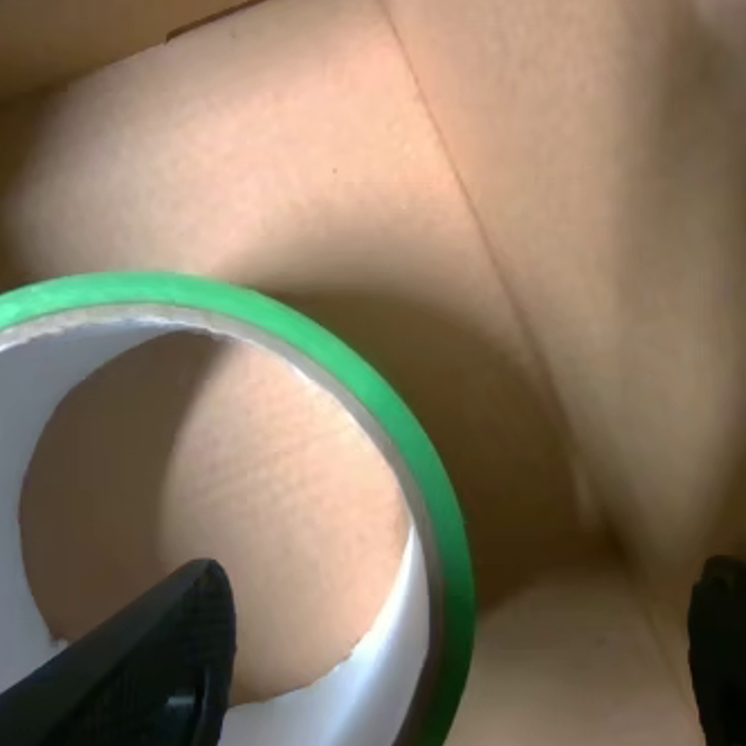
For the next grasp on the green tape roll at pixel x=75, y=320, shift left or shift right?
left

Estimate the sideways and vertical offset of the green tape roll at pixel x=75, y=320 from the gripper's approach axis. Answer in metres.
0.049 metres to the left; 0.036 metres up

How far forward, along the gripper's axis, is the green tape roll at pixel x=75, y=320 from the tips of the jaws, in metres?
approximately 0.014 metres

